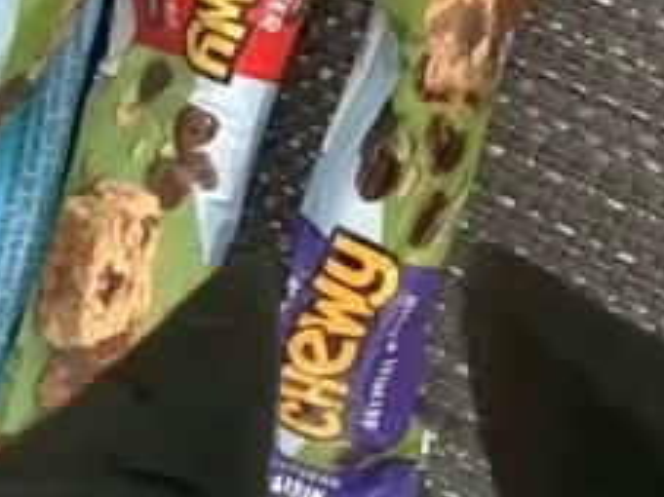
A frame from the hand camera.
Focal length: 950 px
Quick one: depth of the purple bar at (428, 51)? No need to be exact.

13 cm

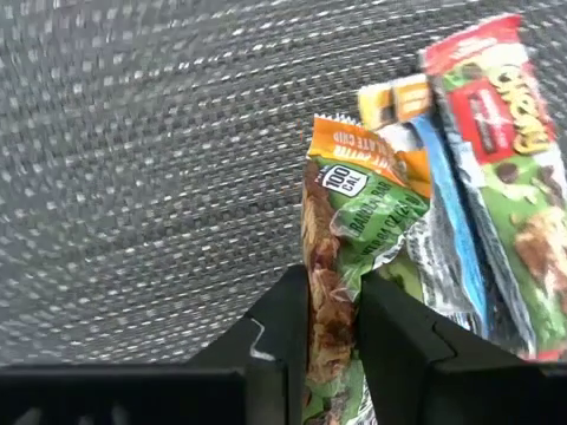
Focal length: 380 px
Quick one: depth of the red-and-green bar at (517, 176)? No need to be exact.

13 cm

